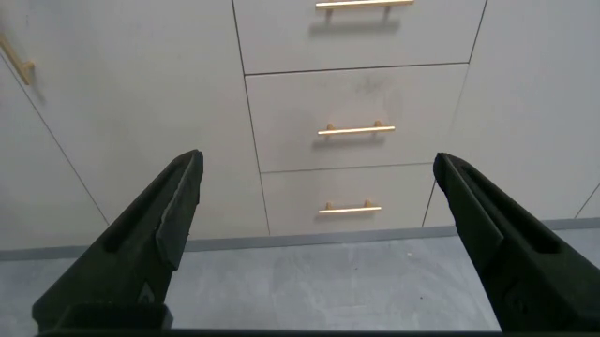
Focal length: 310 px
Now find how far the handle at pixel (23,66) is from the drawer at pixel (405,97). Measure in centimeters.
~71.4 cm
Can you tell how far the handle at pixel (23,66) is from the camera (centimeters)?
~54.6 cm
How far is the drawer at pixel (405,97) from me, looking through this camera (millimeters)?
~623 mm
